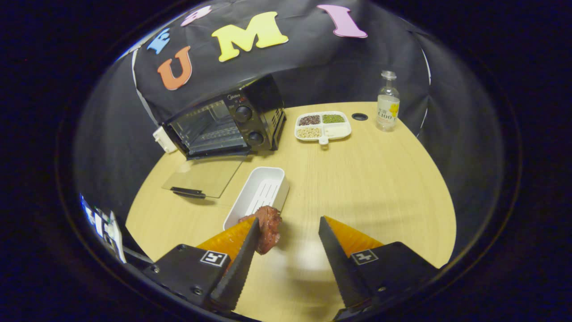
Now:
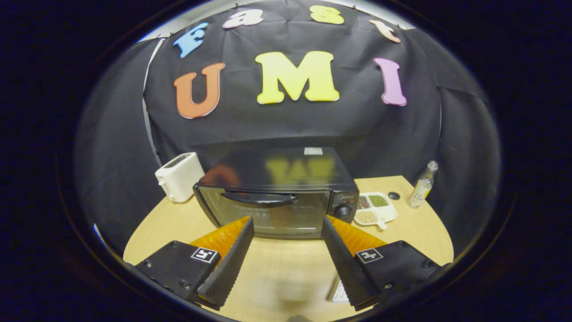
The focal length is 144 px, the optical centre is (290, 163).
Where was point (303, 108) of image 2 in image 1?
[258, 55]
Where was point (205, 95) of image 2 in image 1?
[181, 70]
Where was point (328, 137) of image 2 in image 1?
[284, 71]
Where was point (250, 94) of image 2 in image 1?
[213, 58]
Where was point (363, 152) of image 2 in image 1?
[328, 81]
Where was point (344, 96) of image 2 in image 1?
[293, 37]
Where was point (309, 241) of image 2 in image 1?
[245, 156]
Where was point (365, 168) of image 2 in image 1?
[334, 95]
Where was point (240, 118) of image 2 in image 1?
[210, 77]
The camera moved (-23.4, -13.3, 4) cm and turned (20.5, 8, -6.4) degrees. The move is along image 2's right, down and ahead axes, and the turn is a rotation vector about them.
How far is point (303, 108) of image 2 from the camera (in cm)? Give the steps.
Match in image 1: (258, 55)
Lens distortion: too large to triangulate
Depth by eye ≈ 58.3 cm
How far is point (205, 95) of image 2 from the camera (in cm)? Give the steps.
Match in image 1: (181, 70)
Lens distortion: too large to triangulate
Depth by eye ≈ 53.9 cm
